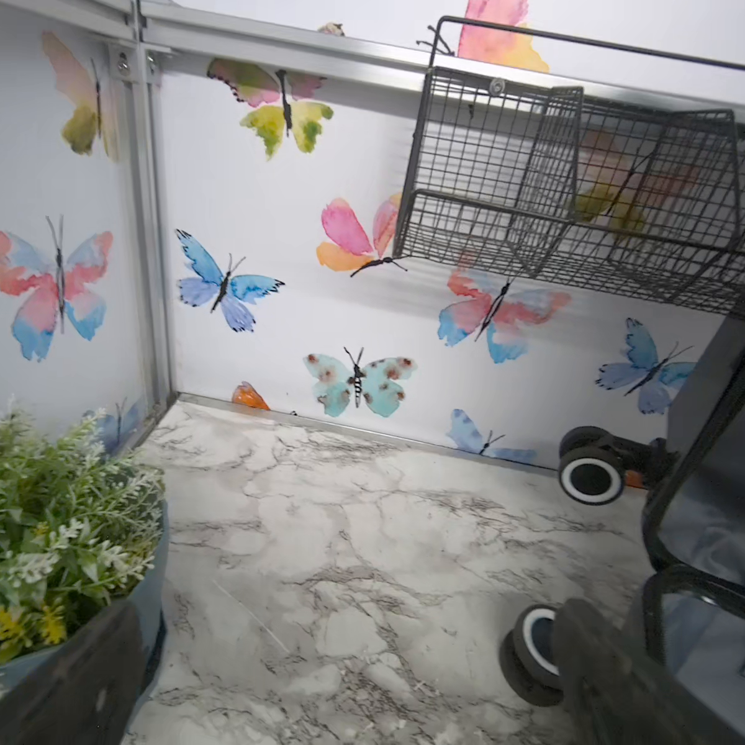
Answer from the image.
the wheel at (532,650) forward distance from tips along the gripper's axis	12.7 cm
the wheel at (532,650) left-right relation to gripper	right
